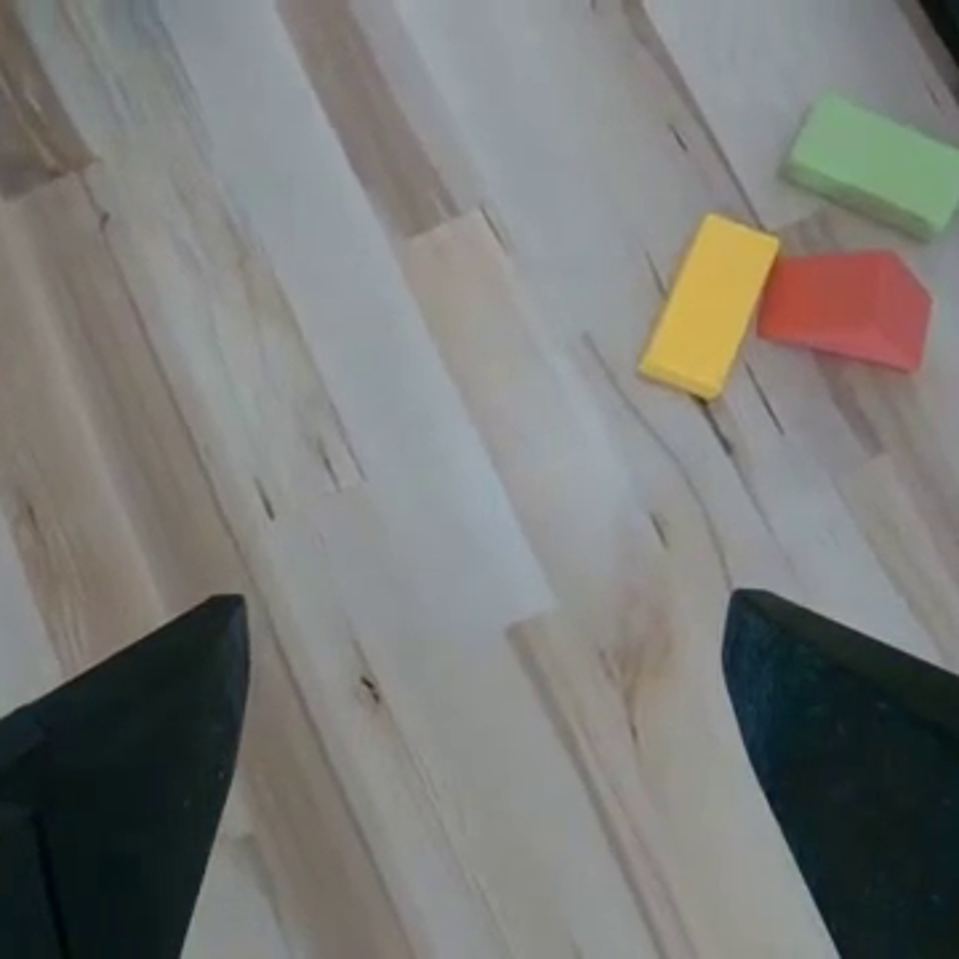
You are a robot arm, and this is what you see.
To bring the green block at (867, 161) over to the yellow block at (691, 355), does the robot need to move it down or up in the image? Down
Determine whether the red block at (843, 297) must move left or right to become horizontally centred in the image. Left
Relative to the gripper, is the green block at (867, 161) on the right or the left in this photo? Right
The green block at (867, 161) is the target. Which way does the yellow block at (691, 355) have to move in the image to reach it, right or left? Right
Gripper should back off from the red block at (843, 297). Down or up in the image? Down
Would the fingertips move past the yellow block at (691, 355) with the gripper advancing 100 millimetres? No
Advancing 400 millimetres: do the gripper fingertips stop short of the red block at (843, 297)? No
